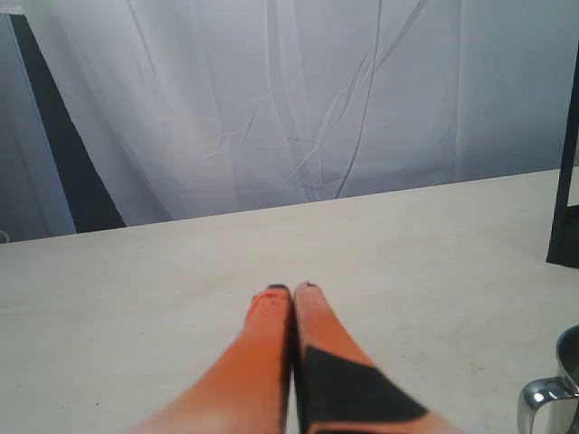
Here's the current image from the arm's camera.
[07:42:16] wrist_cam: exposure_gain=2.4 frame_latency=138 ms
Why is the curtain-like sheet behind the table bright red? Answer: The sheet behind the table isn't red; it's a pale grey-white.
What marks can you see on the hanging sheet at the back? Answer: It has creases and wrinkle lines running across it, some of them diagonal.
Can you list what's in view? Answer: Orange and black gripper fingers, a pale tabletop, a grey-white sheet, a metallic mug-like object, and black upright parts
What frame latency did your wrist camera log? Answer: The logged frame latency was 138 ms.
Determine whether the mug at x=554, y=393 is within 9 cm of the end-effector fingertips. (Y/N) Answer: N
